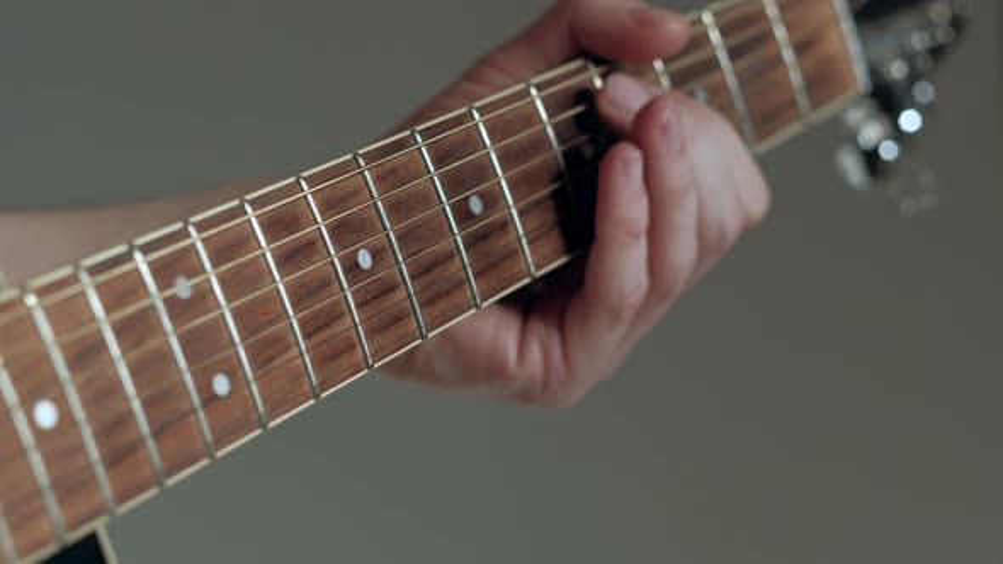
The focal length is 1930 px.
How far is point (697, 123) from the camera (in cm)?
62.4
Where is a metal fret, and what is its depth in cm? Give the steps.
Location: (72, 398)
Edges: (31, 293), (114, 510)
Span in the image = sqrt((114 - 31)^2 + (510 - 293)^2) = 232 px
Physical span: about 5.2 cm
Depth = focal length * physical span / span in the image = 1930 * 5.2 / 232 = 43.3 cm
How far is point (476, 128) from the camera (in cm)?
56.5
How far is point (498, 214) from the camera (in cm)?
56.8
